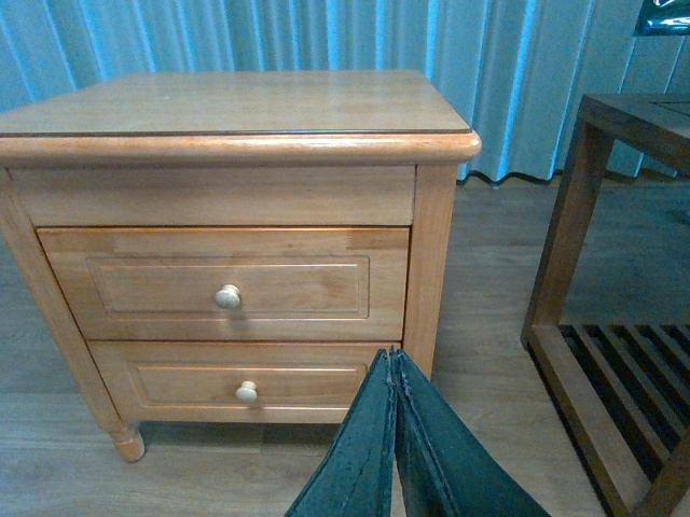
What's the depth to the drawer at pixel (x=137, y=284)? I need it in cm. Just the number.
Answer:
46.1
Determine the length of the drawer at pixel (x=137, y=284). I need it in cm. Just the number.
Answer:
37.1
